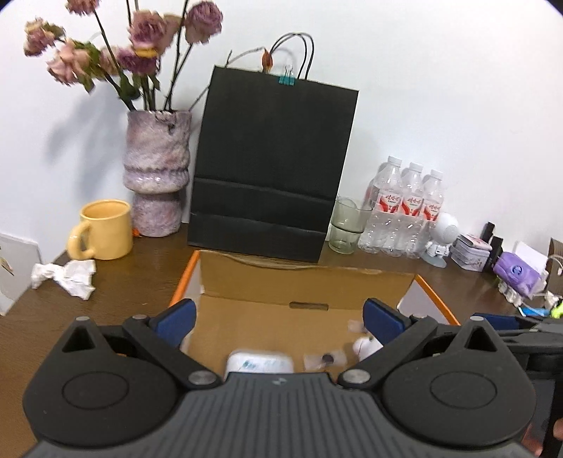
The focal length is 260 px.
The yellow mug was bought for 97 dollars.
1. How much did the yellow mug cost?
The yellow mug cost 97 dollars.
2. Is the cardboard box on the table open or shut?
Open
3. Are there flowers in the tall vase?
Yes, there are pinkish-purple flowers in the vase.
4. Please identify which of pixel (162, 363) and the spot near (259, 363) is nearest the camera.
Pixel (162, 363) is closer to the camera.
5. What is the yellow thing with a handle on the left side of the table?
It is a yellow mug.
